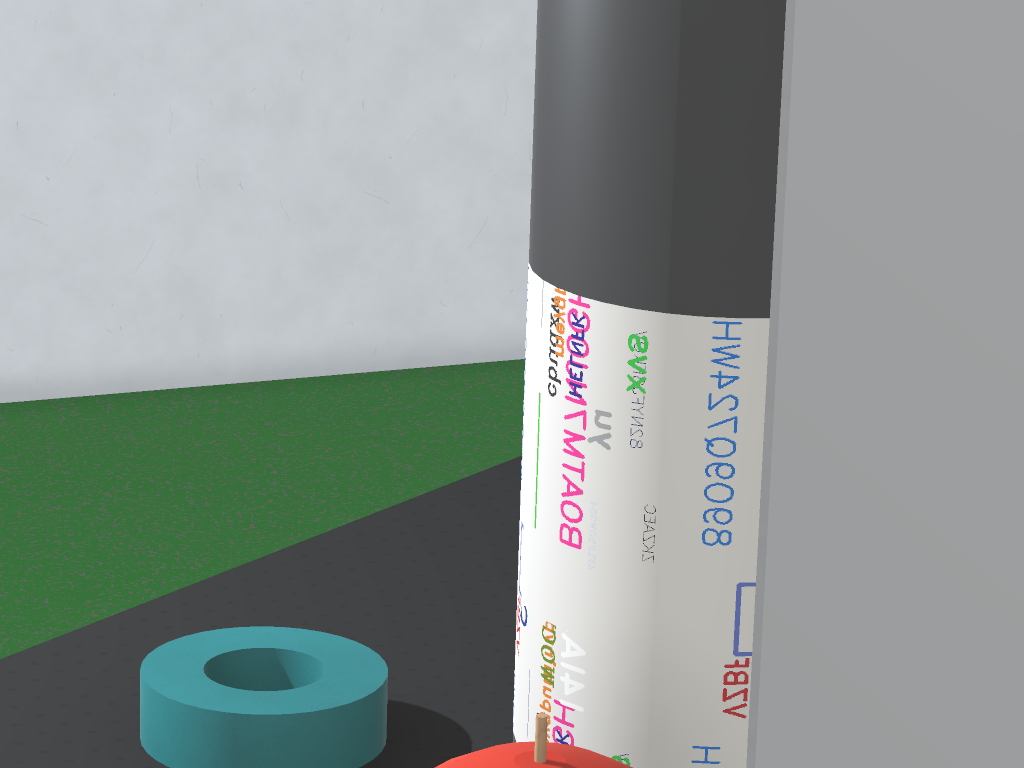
Checking: how far is point (52, 395) from my camera right now? [mm] Answer: about 3533 millimeters
Depth check: is point (199, 576) in front of point (674, 360) from the camera's point of view? Write 1 for yes and 0 for no. Answer: 0
depth from camera for point (993, 697)
[mm] Answer: about 687 millimeters
Does the camera see point (946, 266) from a shorter distance than point (249, 6)? Write 1 for yes and 0 for no. Answer: 1
